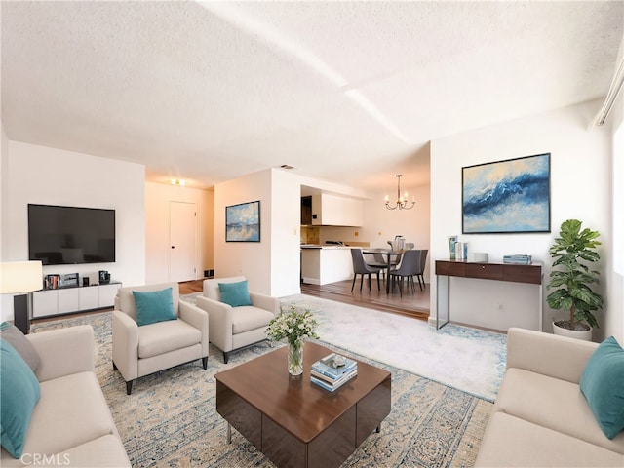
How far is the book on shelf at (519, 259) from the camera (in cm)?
324.2
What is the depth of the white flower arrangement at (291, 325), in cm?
172.5
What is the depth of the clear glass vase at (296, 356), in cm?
179.0
